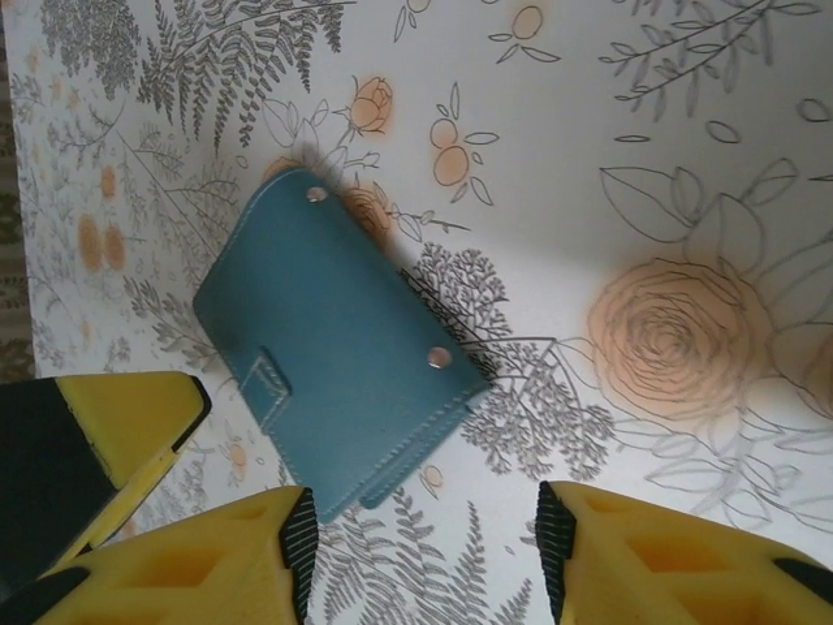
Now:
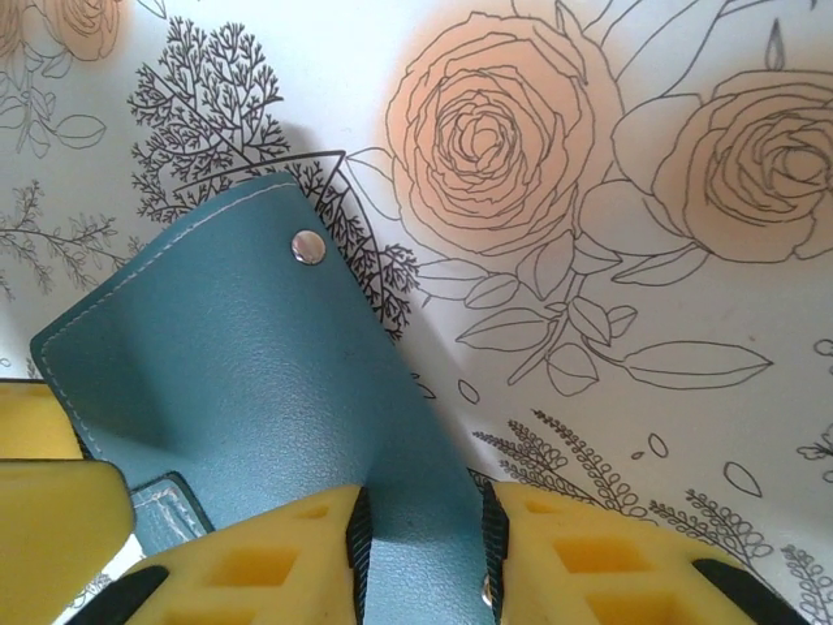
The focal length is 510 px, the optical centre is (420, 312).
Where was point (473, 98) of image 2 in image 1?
[656, 312]
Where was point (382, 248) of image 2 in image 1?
[584, 406]
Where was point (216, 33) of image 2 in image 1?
[459, 254]
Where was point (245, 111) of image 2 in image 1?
[478, 305]
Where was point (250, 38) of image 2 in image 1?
[485, 259]
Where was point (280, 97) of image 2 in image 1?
[506, 298]
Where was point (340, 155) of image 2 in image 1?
[551, 340]
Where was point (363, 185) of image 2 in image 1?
[570, 362]
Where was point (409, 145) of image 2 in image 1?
[607, 338]
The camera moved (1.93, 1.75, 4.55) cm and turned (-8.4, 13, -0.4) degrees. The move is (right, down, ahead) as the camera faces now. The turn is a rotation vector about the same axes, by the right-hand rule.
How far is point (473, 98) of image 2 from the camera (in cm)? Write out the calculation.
Match in image 1: (656, 312)
Lens distortion: small
With the camera's turn undone = (656, 312) rotated by (8.4, -13, 0.4) degrees = (529, 240)
Disparity in y = 240 - 98 = 142 px
Pixels from centre = 240 - 312 = -72 px
Depth = (focal length * move down - pixels from centre * move ahead) / disparity = (510 * 1.75 - (-72) * 4.55) / 142 = (892.5 - (-327.6)) / 142 = 1220.1 / 142 = 8.6 cm
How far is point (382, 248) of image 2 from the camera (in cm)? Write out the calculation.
Match in image 1: (584, 406)
Lens distortion: small
With the camera's turn undone = (584, 406) rotated by (8.4, -13, 0.4) degrees = (461, 328)
Disparity in y = 328 - 248 = 80 px
Pixels from centre = 328 - 312 = 16 px
Depth = (focal length * move down - pixels from centre * move ahead) / disparity = (510 * 1.75 - 16 * 4.55) / 80 = (892.5 - 72.8) / 80 = 819.7 / 80 = 10.2 cm
